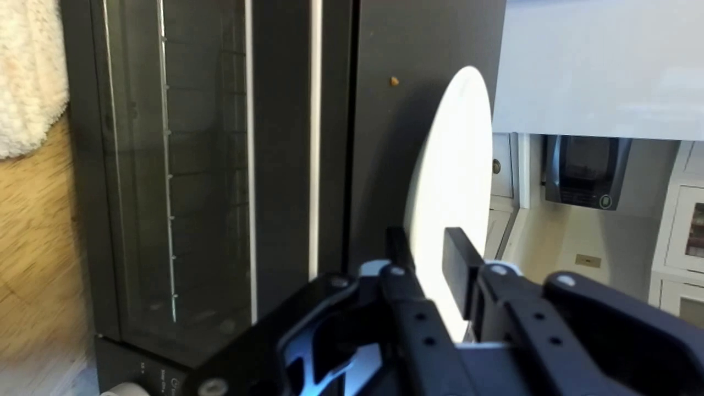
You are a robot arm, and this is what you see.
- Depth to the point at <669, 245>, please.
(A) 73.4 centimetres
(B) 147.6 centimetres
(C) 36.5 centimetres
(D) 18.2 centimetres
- B
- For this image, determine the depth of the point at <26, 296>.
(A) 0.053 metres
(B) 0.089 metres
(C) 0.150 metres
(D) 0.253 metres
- D
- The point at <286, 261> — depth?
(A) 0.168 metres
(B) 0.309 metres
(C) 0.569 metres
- A
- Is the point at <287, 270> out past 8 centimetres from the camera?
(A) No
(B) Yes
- B
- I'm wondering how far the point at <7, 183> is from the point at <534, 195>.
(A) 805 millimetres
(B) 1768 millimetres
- B
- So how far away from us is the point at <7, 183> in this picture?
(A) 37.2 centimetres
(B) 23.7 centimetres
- B
